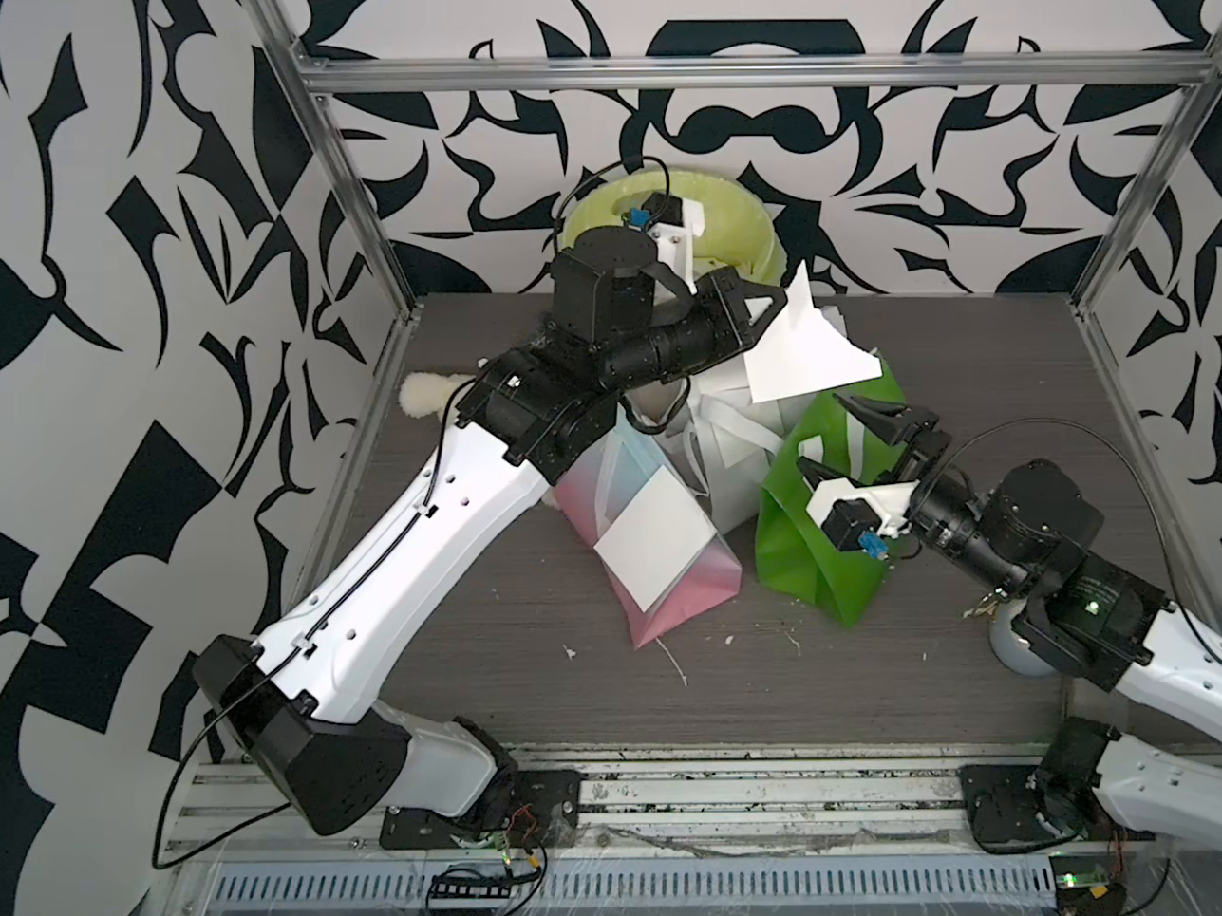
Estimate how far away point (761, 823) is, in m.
0.74
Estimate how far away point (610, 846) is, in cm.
73.1
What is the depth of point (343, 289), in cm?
111.0
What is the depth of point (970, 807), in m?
0.75
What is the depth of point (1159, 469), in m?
1.09
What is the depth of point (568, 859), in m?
0.72
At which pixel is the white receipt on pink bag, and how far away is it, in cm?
(654, 539), 78.3 cm
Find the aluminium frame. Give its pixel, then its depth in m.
(914, 787), 0.767 m
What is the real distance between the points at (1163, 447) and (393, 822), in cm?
113.5
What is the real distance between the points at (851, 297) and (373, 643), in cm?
102.7
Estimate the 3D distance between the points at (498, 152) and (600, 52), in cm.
22.7
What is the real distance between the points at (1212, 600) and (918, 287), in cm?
63.0
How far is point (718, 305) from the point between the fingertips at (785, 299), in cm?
10.6
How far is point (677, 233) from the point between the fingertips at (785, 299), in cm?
11.7
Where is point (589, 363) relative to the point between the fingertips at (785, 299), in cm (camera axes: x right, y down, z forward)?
-14.9, 5.9, -15.4
